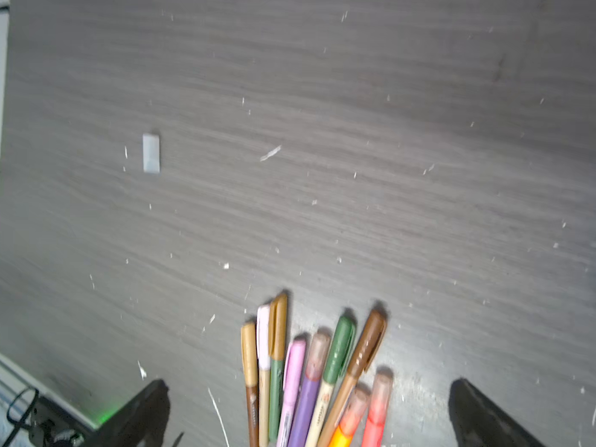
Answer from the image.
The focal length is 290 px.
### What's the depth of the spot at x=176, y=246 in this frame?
~0.335 m

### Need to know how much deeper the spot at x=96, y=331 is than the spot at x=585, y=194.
~0.213 m

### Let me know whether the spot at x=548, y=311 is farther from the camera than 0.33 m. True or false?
false

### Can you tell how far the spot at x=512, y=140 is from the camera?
~0.200 m

